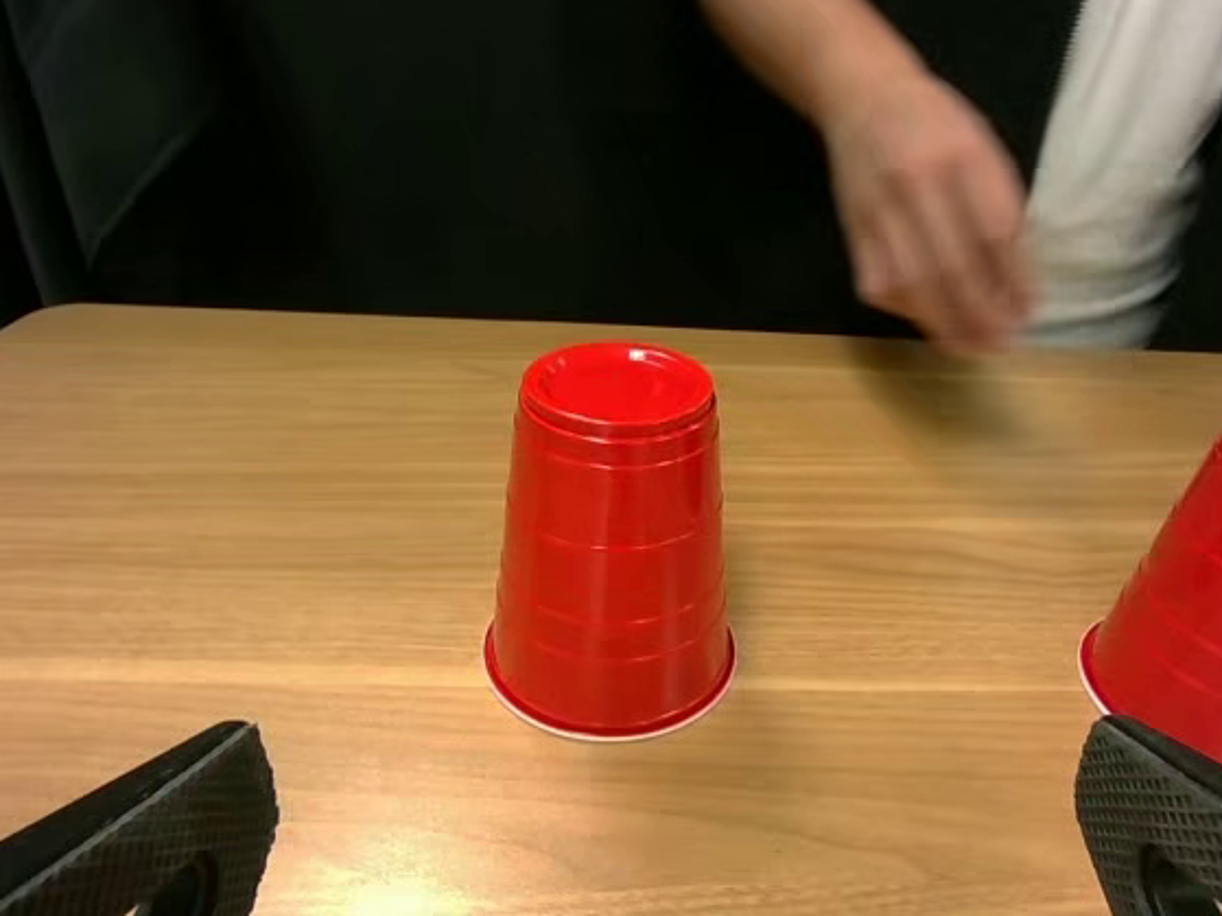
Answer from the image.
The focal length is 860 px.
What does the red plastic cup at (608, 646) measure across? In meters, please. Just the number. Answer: 0.071
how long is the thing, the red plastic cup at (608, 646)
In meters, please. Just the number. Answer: 0.134
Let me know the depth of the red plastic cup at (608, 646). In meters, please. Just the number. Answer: 0.276
